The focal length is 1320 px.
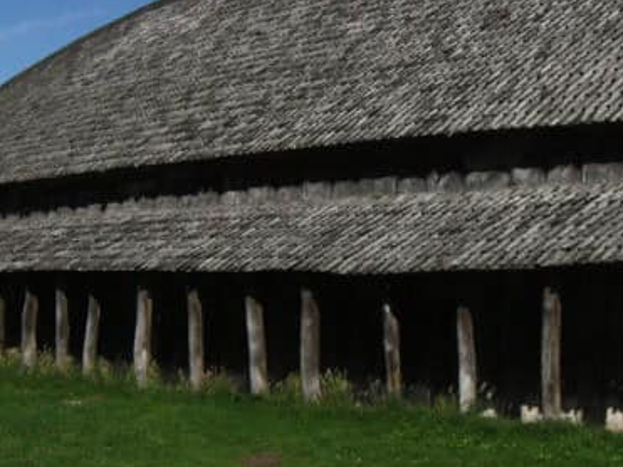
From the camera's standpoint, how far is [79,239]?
1114 inches

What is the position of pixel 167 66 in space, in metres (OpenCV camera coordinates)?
(-3.29, -3.88, 31.36)

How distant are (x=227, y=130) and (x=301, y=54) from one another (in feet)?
7.87

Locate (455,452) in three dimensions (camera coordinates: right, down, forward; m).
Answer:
(1.76, 2.67, 16.16)

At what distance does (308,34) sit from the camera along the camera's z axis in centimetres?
2775

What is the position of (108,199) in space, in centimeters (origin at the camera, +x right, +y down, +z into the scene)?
(-431, -77, 2964)

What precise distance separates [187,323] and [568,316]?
389 inches

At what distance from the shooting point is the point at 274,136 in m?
24.4

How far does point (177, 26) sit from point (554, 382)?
731 inches

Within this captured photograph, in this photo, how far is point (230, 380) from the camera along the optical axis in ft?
79.5

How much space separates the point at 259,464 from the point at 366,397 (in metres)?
6.14

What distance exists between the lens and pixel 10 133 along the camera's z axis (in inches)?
1402

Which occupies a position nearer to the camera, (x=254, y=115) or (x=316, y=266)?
(x=316, y=266)

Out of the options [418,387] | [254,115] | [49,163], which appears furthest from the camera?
[49,163]

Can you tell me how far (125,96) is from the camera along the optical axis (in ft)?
103

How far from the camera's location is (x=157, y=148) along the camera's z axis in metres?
27.6

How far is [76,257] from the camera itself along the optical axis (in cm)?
2699

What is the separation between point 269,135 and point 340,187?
189 centimetres

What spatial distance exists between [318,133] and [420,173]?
7.65ft

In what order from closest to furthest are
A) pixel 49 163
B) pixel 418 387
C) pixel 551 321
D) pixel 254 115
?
1. pixel 551 321
2. pixel 418 387
3. pixel 254 115
4. pixel 49 163

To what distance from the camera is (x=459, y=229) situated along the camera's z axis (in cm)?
1978

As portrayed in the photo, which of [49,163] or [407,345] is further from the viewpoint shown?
[49,163]
